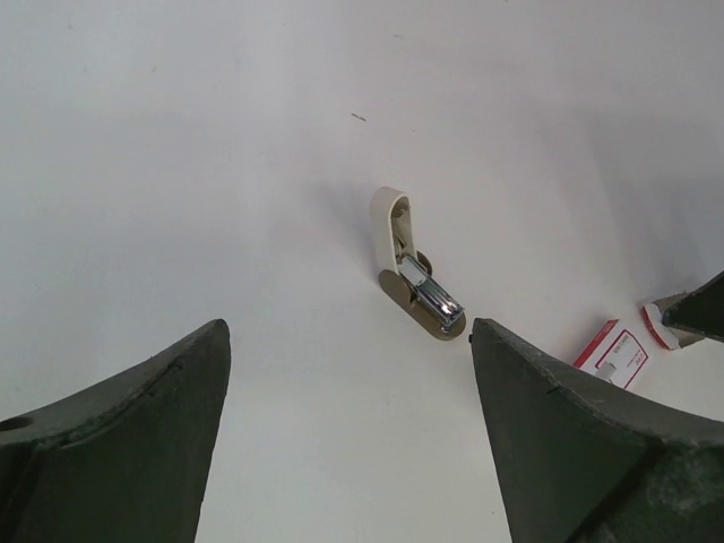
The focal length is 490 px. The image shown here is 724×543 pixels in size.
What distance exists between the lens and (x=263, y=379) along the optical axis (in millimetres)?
286

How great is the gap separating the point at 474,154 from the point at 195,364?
1.121 feet

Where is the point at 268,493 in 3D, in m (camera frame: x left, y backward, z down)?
(0.050, -0.260, 0.119)

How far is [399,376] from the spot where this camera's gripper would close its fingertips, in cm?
16.6

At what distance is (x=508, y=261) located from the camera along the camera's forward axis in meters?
0.366

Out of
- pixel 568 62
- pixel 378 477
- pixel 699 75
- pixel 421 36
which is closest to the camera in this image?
pixel 378 477

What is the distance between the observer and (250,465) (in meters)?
0.263

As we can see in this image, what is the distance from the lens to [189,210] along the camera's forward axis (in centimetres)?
32.2

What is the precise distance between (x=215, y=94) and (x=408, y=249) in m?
0.195

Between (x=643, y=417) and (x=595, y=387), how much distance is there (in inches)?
0.69

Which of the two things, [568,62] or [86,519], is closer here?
[86,519]

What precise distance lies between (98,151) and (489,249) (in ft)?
0.930

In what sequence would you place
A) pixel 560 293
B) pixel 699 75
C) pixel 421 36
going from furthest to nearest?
pixel 699 75 → pixel 421 36 → pixel 560 293

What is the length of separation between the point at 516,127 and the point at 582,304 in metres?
0.170

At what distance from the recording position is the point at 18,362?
258mm

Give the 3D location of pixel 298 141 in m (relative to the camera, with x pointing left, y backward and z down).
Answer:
(0.048, -0.369, -0.098)

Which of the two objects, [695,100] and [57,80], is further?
[695,100]

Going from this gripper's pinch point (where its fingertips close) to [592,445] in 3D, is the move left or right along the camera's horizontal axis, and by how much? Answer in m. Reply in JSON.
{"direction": "right", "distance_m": 0.039}

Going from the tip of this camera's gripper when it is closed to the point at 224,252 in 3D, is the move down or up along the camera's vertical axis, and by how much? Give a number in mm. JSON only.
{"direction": "up", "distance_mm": 31}

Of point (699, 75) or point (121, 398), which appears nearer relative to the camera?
point (121, 398)

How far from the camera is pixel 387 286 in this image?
32.5 cm

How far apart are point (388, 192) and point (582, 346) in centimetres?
18.4

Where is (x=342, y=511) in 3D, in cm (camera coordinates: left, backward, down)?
(1.1, -26.4, 13.1)

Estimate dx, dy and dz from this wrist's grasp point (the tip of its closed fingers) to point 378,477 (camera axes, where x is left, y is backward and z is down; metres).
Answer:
(-0.013, -0.127, 0.099)

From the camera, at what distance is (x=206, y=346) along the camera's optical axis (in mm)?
124

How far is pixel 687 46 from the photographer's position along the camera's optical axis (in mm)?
571

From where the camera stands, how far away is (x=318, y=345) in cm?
30.3
